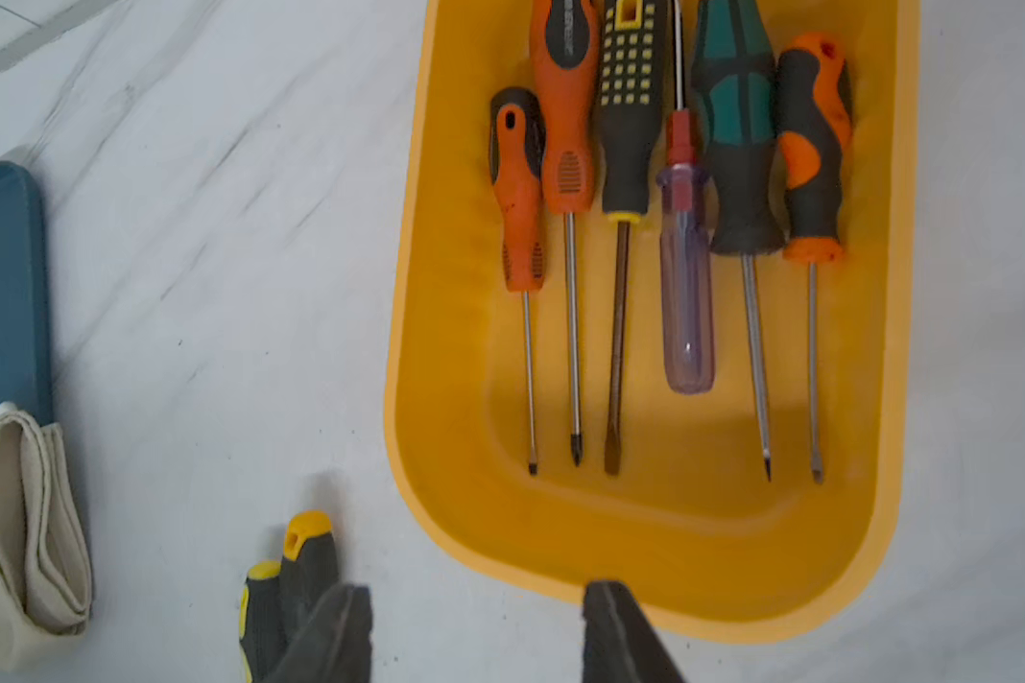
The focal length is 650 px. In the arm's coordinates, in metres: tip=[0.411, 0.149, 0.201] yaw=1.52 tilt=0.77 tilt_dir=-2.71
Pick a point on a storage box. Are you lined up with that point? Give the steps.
Storage box: at (676, 531)
Spot straight below the gripper: (667, 475)
Offset right in the picture ≈ 0.003 m
Offset up in the picture ≈ -0.019 m
Picture right, in the arm's axes = (cos(yaw), sin(yaw)) = (cos(1.52), sin(1.52)) = (0.051, 0.999)
Picture up, in the arm's axes = (-sin(yaw), cos(yaw)) = (-0.999, 0.051)
Move = offset right × picture right + offset up × picture up = 0.003 × (0.051, 0.999) + (-0.019) × (-0.999, 0.051) = (0.019, 0.002) m
Goal = tip + move = (0.411, 0.149) + (0.019, 0.002) = (0.430, 0.151) m
Length of the move = √(0.019² + 0.002²) = 0.019 m
Lined up (within 0.02 m)? 0.019 < 0.02, so yes
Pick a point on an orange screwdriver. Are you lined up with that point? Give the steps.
Orange screwdriver: at (563, 72)
Spot straight below the gripper: (667, 475)
Offset right in the picture ≈ -0.029 m
Offset up in the picture ≈ 0.152 m
Picture right, in the arm's axes = (cos(yaw), sin(yaw)) = (cos(1.52), sin(1.52)) = (0.051, 0.999)
Picture up, in the arm's axes = (-sin(yaw), cos(yaw)) = (-0.999, 0.051)
Move = offset right × picture right + offset up × picture up = -0.029 × (0.051, 0.999) + 0.152 × (-0.999, 0.051) = (-0.153, -0.021) m
Goal = tip + move = (0.411, 0.149) + (-0.153, -0.021) = (0.258, 0.128) m
Length of the move = √((-0.153)² + (-0.021)²) = 0.154 m
Lined up (within 0.02 m)? 0.154 ≥ 0.02, so no
